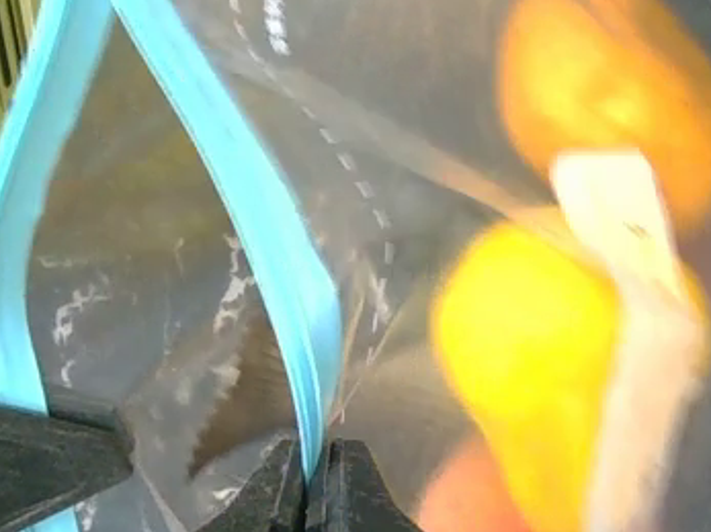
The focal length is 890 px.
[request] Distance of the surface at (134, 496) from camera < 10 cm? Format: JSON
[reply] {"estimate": false}
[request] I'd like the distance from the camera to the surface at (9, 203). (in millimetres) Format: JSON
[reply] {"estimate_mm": 158}
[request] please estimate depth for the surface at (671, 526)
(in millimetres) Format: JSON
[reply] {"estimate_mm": 369}
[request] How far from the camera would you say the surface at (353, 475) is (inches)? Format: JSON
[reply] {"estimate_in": 4.8}
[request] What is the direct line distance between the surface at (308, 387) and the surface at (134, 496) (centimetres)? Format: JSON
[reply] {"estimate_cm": 7.7}
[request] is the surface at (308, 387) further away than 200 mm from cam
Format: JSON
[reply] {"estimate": false}
